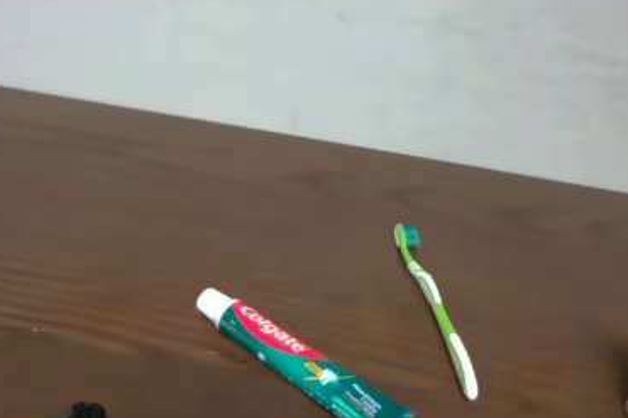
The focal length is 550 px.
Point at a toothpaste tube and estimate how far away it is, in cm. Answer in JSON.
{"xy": [376, 417], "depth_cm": 29.2}
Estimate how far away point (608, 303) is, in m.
0.44
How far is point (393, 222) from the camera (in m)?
0.49
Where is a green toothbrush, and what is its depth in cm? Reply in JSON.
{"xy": [407, 234], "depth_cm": 45.3}
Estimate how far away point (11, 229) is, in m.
0.39
